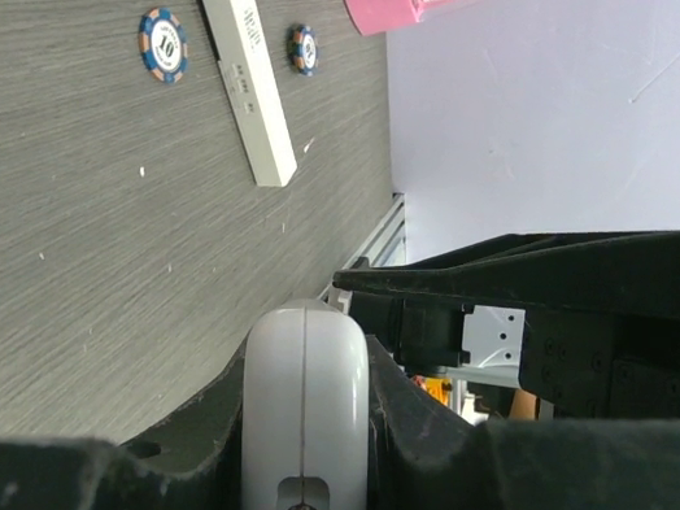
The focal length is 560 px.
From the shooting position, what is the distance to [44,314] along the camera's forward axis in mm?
255

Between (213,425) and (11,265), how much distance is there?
7.81 inches

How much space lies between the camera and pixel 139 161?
1.014 feet

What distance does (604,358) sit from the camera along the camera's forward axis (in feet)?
0.576

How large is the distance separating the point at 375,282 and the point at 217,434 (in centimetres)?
11.3

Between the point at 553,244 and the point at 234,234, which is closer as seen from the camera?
the point at 553,244

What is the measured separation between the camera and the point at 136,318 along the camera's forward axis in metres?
0.315

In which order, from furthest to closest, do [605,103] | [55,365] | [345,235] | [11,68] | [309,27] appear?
[605,103]
[345,235]
[309,27]
[55,365]
[11,68]

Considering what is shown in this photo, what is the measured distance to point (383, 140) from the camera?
2.487 ft

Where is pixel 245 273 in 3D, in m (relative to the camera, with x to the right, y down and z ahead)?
(-0.072, 0.014, 0.430)

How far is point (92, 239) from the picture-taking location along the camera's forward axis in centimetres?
27.9

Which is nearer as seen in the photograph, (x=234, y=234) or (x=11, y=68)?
(x=11, y=68)

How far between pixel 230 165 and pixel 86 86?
13.8 centimetres

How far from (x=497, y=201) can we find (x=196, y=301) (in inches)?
22.42

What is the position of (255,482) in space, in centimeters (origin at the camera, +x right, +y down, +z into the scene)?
(-1.2, 3.2, 7.7)

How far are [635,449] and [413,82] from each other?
2.624 feet

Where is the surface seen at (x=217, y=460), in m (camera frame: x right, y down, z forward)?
(-0.015, 0.026, 0.070)

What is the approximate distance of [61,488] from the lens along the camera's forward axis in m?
0.036

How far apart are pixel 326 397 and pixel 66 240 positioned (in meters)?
0.227

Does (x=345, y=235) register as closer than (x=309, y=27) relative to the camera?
No

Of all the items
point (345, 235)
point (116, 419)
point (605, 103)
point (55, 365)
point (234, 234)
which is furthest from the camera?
point (605, 103)

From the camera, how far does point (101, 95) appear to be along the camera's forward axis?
280 millimetres

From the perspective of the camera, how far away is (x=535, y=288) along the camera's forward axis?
162 millimetres
